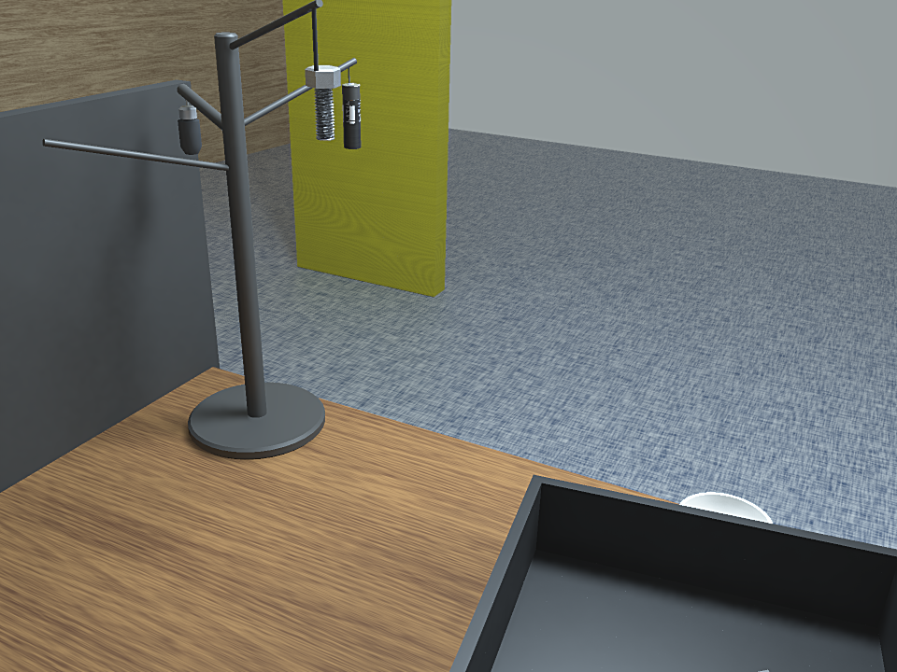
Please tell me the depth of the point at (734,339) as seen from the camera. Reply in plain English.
The range from the camera to the point at (734,339) is 274.5 cm.

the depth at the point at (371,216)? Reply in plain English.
Along the camera's viewing axis, the point at (371,216) is 298.3 cm out.

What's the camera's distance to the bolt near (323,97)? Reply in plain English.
The distance between the lens and the bolt near (323,97) is 70.3 cm.

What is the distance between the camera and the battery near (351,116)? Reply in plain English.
The depth at the battery near (351,116) is 88.6 cm.

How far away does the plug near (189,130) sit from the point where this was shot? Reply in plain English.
The distance from the camera to the plug near (189,130) comes out to 86.1 cm.

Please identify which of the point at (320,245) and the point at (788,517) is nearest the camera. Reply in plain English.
Between the point at (320,245) and the point at (788,517), the lens is nearest to the point at (788,517).

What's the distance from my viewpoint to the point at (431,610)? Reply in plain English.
The image puts the point at (431,610) at a depth of 69.7 cm.

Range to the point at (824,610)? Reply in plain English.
The camera is separated from the point at (824,610) by 69.7 cm.

